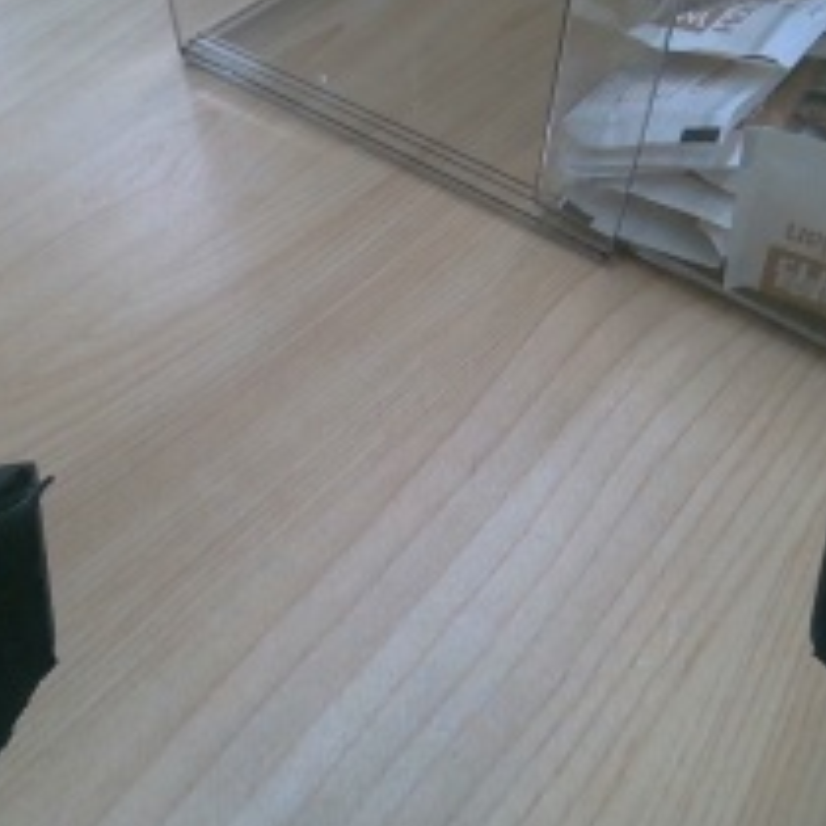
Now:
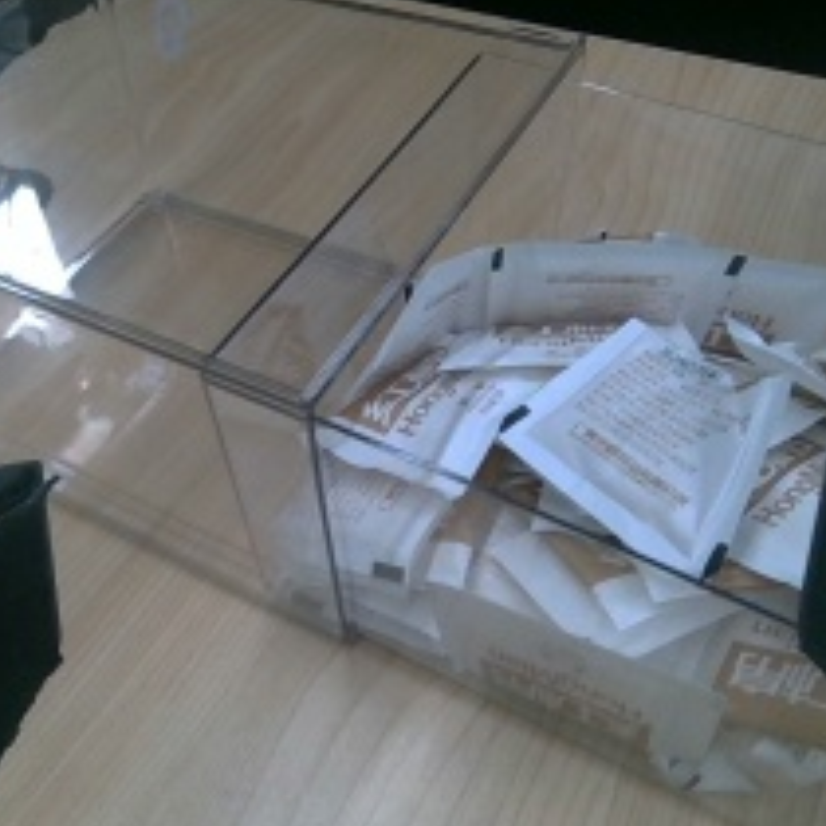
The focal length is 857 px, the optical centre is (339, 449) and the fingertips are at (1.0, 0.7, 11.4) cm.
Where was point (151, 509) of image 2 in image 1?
[422, 138]
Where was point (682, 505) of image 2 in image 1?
out of view
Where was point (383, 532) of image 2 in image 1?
[697, 105]
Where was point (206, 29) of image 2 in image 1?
out of view
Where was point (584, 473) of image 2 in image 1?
out of view
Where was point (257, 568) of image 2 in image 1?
[529, 188]
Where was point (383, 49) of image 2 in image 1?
out of view
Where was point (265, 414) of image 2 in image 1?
out of view
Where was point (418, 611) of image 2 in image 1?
[713, 201]
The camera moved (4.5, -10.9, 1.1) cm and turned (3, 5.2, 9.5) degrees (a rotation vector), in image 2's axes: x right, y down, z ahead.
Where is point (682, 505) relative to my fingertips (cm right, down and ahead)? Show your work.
In image 1: out of view, so can't triangulate
Estimated depth ~ 18.6 cm
Right of the camera = (x - centre x) * depth / focal length = (682 - 339) * 18.6 / 857 = 7.4 cm
Down from the camera = (y - centre y) * depth / focal length = (505 - 449) * 18.6 / 857 = 1.2 cm
Offset = (right, down, depth) - fingertips = (7.4, 1.2, 18.6) - (1.0, 0.7, 11.4) = (6.4, 0.5, 7.2) cm
Between the fingers? no
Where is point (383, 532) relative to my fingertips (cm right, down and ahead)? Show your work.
In image 1: (697, 105)
Lens distortion: small
With the camera's turn undone = (697, 105) rotated by (-3, -5.2, -9.5) degrees = (549, 120)
Parallax in y = 120 - 532 = -412 px
Pixels from centre = 120 - 449 = -329 px
Depth = (focal length * move down - pixels from centre * move ahead) / parallax = (857 * (-10.9) - (-329) * 1.1) / (-412) = (-9341.3 - (-361.9)) / (-412) = -8979.4 / (-412) = 21.8 cm
Right of the camera = (x - centre x) * depth / focal length = (383 - 339) * 21.8 / 857 = 1.1 cm
Down from the camera = (y - centre y) * depth / focal length = (532 - 449) * 21.8 / 857 = 2.1 cm
Offset = (right, down, depth) - fingertips = (1.1, 2.1, 21.8) - (1.0, 0.7, 11.4) = (0.1, 1.4, 10.4) cm
Between the fingers? no
